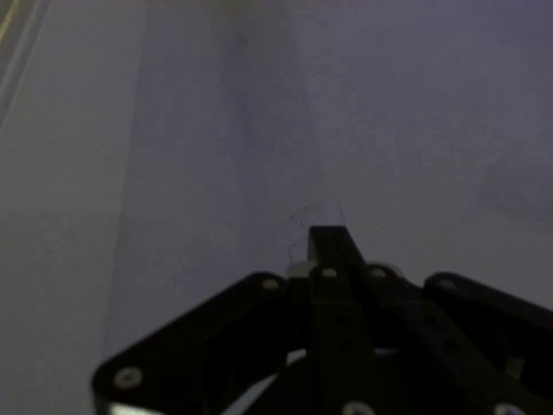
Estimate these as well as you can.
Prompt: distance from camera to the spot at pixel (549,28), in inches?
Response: 10.8 inches.

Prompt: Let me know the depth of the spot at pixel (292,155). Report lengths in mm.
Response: 395 millimeters.

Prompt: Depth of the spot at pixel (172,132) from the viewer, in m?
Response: 0.361 meters.

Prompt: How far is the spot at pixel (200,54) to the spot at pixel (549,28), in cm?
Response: 31.6 centimeters.

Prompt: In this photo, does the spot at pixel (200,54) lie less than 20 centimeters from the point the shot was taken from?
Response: Nope.

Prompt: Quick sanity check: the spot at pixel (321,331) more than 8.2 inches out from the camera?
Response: Nope.

